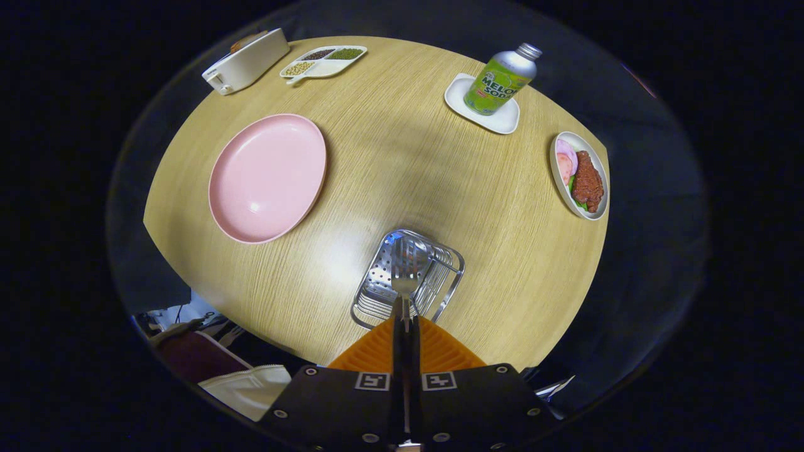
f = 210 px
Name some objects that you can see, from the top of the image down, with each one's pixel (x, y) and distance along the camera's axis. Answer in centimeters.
1. white square plate: [505, 120], 27.0 cm
2. pink onion slice: [563, 147], 26.3 cm
3. pink plate: [267, 177], 23.6 cm
4. metal wire basket: [439, 268], 26.5 cm

